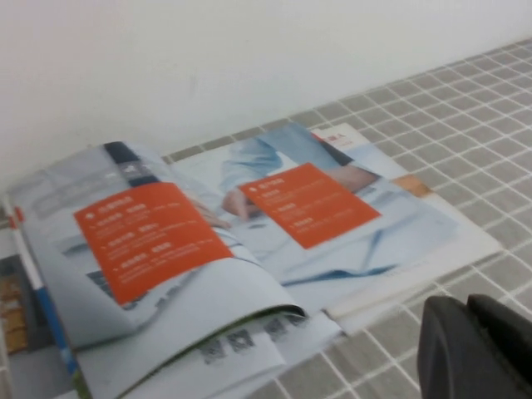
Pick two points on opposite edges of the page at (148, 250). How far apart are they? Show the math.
Actual size ≈ 16.5 cm
Opposite edges: (51, 295), (220, 219)
Size in the image = √((220 - 51)² + (295 - 219)²) = 185 px
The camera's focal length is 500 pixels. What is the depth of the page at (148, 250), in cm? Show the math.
Depth = focal length × actual size / size in the image = 500 × 16.5 / 185 = 44.6 cm
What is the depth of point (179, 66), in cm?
58.9
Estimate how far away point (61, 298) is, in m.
0.413
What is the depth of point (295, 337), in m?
0.421
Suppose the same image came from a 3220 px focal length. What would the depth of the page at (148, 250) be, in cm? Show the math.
Depth = focal length × actual size / size in the image = 3220 × 16.5 / 185 = 287.2 cm
